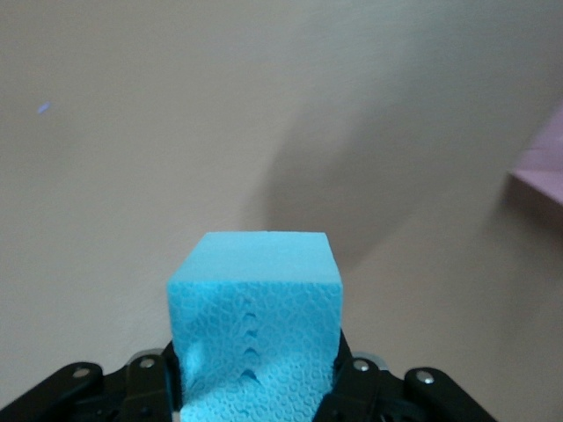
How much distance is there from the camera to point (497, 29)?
0.20m

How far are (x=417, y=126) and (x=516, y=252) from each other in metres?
0.10

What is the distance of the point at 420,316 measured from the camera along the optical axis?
225mm

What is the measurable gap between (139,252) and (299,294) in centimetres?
15.7

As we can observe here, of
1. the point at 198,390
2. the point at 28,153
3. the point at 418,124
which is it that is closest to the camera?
the point at 198,390

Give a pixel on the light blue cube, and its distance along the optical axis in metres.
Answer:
(253, 308), 0.116 metres

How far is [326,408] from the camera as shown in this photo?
0.09m

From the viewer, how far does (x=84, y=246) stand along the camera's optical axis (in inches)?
9.23

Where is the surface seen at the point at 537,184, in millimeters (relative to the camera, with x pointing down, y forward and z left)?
(-19, 207, -155)

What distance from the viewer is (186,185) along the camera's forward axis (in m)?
0.22

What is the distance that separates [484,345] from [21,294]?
0.32m

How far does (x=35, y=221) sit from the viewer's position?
23.4 centimetres

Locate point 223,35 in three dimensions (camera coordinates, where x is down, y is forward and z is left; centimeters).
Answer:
(-11.0, 20.7, 3.7)

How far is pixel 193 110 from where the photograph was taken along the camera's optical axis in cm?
21.5

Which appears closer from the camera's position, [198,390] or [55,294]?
[198,390]

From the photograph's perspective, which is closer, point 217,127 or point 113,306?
point 217,127

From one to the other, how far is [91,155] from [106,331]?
124 mm

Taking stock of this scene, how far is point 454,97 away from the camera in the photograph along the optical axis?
203 millimetres
